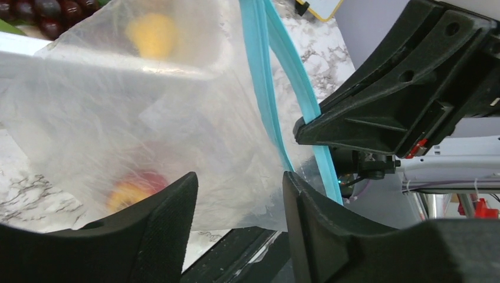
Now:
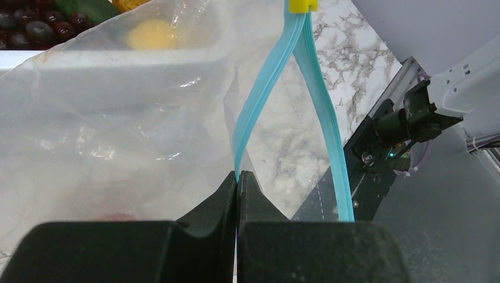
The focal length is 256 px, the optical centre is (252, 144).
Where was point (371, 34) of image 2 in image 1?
[351, 70]
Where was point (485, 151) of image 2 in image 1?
[415, 194]
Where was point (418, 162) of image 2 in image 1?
[359, 193]
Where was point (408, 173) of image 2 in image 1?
[348, 200]
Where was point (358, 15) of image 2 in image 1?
[344, 49]
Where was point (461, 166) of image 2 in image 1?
[393, 202]
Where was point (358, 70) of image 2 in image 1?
hidden
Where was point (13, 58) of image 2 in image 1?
[30, 45]
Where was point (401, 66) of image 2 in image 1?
hidden
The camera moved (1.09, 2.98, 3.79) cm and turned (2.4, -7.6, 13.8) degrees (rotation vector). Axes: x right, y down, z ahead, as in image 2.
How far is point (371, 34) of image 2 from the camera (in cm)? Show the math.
Same point in image 1: (351, 70)
Lens distortion: small
Corrected for the turn = (351, 70) rotated by (-2.4, 7.6, -13.8) degrees = (370, 51)
Parallax in y = 51 - 34 = 17 px
Pixels from centre = 51 - 144 = -93 px
Depth = (focal length · move down - pixels from centre · move ahead) / parallax = (256 · 2.98 - (-93) · 3.79) / 17 = (762.88 - (-352.47)) / 17 = 1115.35 / 17 = 65.6 cm
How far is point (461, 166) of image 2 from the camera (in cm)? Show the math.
Same point in image 1: (393, 202)
Lens distortion: small
Corrected for the turn = (393, 202) rotated by (-2.4, 7.6, -13.8) degrees = (455, 176)
Parallax in y = 176 - 166 = 10 px
Pixels from centre = 176 - 144 = 32 px
Depth = (focal length · move down - pixels from centre · move ahead) / parallax = (256 · 2.98 - 32 · 3.79) / 10 = (762.88 - 121.28) / 10 = 641.6 / 10 = 64.2 cm
